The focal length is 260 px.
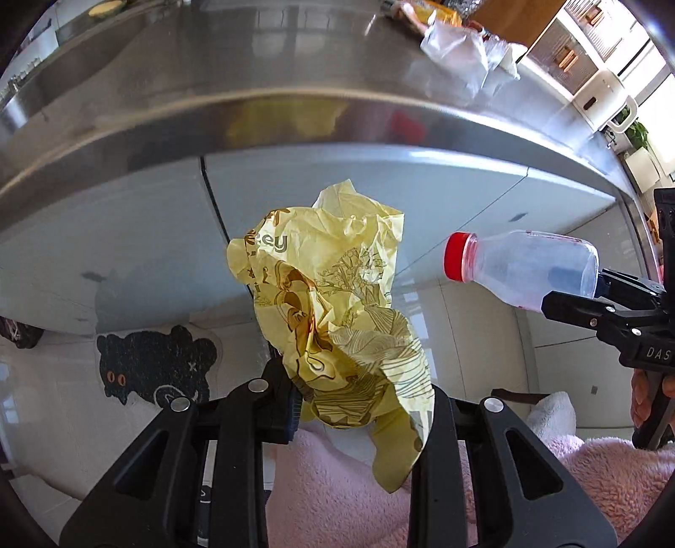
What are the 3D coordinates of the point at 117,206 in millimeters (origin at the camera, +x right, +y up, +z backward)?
(-183, 55, -153)

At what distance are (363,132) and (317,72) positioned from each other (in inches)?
1.81

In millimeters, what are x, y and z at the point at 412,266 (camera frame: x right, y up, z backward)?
(193, 14, -654)

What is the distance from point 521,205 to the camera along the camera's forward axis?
0.37 meters

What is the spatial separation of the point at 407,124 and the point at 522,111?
0.17 m

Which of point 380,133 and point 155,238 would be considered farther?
point 155,238

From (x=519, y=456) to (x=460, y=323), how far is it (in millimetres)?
1087

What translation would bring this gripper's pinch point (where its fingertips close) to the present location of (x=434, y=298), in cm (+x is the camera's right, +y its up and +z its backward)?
(39.9, -7.3, -88.5)

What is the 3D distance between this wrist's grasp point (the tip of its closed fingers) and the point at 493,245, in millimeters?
132

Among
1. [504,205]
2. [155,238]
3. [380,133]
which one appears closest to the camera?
[380,133]

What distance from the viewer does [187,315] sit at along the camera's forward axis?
0.65m

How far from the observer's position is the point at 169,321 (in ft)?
2.26

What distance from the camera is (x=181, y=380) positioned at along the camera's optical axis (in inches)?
27.84

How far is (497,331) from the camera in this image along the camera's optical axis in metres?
1.05

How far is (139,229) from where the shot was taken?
200 mm

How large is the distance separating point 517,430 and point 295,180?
0.22 m

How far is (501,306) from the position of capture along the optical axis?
3.591 feet

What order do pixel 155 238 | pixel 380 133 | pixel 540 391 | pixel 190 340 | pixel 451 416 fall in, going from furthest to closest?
1. pixel 540 391
2. pixel 190 340
3. pixel 155 238
4. pixel 380 133
5. pixel 451 416

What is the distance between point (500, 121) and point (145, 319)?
848 mm

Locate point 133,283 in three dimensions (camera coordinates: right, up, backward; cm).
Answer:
(-32.6, -1.8, -32.1)

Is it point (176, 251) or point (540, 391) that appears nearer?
point (176, 251)

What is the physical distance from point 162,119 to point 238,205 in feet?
0.43

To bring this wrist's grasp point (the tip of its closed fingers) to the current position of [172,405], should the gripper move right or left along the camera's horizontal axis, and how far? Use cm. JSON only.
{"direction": "left", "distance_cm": 5.3}

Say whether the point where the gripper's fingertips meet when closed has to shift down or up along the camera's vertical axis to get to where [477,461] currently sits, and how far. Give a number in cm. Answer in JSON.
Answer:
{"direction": "down", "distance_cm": 2.4}

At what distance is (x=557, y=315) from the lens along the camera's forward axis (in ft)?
0.40

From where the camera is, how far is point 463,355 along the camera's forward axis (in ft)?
3.19
